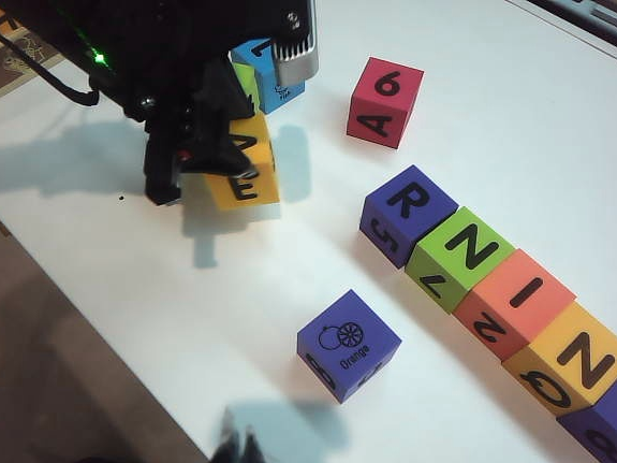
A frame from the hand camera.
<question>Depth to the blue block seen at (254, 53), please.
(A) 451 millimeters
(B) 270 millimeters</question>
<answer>(A) 451 millimeters</answer>
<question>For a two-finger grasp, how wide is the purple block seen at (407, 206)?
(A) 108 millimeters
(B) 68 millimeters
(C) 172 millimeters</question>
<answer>(B) 68 millimeters</answer>
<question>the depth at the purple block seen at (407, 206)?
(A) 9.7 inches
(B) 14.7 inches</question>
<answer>(B) 14.7 inches</answer>
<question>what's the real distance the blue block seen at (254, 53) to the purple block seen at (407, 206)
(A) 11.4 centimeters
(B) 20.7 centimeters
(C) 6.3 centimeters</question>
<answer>(B) 20.7 centimeters</answer>
